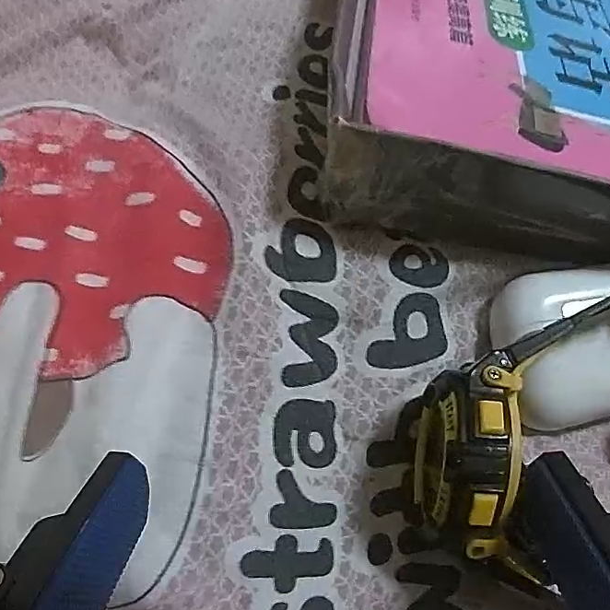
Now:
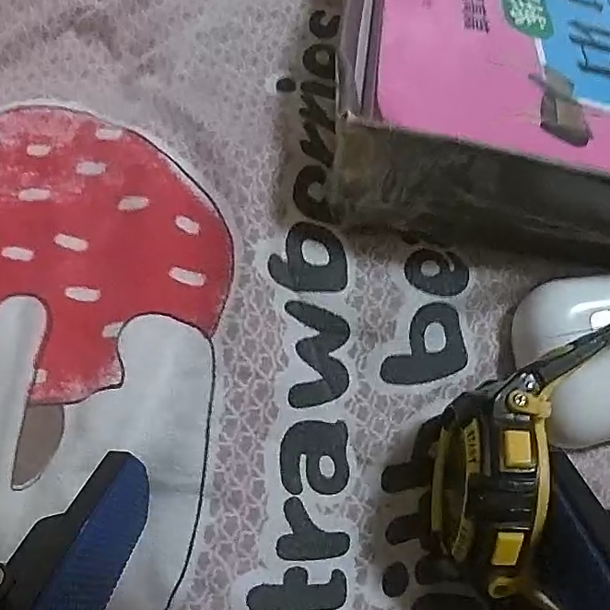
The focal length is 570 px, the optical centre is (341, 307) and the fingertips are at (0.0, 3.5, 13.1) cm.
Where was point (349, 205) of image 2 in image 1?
[339, 203]
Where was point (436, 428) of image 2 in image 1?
[418, 407]
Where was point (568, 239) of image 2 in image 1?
[542, 236]
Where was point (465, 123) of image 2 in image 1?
[448, 129]
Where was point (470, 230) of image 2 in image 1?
[450, 228]
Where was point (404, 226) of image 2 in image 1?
[389, 223]
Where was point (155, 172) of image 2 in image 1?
[160, 170]
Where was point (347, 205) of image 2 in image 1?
[337, 204]
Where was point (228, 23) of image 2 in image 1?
[228, 33]
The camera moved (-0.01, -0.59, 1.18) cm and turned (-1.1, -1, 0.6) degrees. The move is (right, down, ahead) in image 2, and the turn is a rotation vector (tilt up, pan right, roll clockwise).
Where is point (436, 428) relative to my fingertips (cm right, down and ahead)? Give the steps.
Match in image 1: (418, 407)
Lens distortion: small
Without the rotation = (418, 407) rotated by (1.1, 1, -0.6) degrees = (429, 395)
Disparity in y = 395 − 428 = -33 px
Pixels from centre = 395 − 307 = 88 px
Depth = (focal length × move down − pixels from centre × move ahead) ÷ disparity = (570 × (-0.59) − 88 × 1.18) ÷ (-33) = (-336.3 − 103.84) ÷ (-33) = -440.14 ÷ (-33) = 13.3 cm
Right of the camera = (x − centre x) × depth ÷ focal length = (436 − 341) × 13.3 ÷ 570 = 2.2 cm
Down from the camera = (y − centre y) × depth ÷ focal length = (428 − 307) × 13.3 ÷ 570 = 2.8 cm
Offset = (right, down, depth) − fingertips = (2.2, 2.8, 13.3) − (0.0, 3.5, 13.1) = (2.2, -0.7, 0.2) cm
Between the fingers? maybe
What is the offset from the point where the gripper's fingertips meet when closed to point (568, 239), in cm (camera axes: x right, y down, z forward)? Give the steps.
Match in image 1: (542, 236)
Lens distortion: large, but it has little effect on this depth
Without the rotation = (542, 236) rotated by (1.1, 1, -0.6) degrees = (553, 222)
Disparity in y = 222 − 239 = -17 px
Pixels from centre = 222 − 307 = -85 px
Depth = (focal length × move down − pixels from centre × move ahead) ÷ disparity = (570 × (-0.59) − (-85) × 1.18) ÷ (-17) = (-336.3 − (-100.3)) ÷ (-17) = -236 ÷ (-17) = 13.9 cm
Right of the camera ≈ 5.9 cm
Down from the camera ≈ -1.8 cm
Offset = (right, down, depth) − fingertips = (5.9, -1.8, 13.9) − (0.0, 3.5, 13.1) = (5.9, -5.3, 0.8) cm
Between the fingers? no
